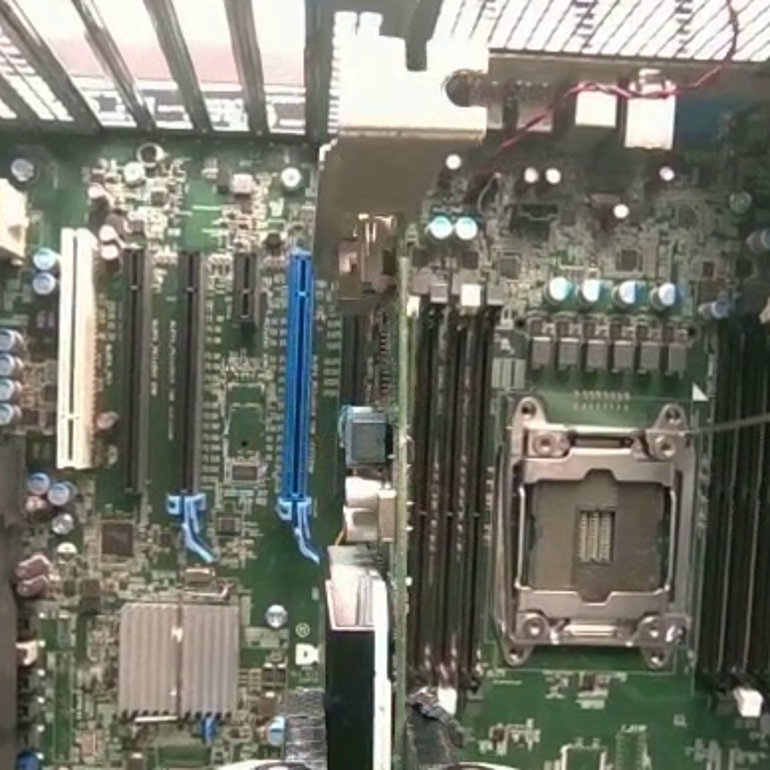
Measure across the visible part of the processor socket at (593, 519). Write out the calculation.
True size: about 8.3 cm
Opposite edges: (589, 646), (596, 428)
Apparent size = sqrt((596 - 589)^2 + (646 - 428)^2) = 218 px
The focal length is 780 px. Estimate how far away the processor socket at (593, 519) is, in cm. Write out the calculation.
Distance = focal length * true size / apparent size = 780 * 8.3 / 218 = 29.7 cm
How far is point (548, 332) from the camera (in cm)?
29.5
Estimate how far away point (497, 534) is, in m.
0.298
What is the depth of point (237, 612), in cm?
29.7
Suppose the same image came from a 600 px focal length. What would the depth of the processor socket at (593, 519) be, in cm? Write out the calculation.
Distance = focal length * true size / apparent size = 600 * 8.3 / 218 = 22.8 cm
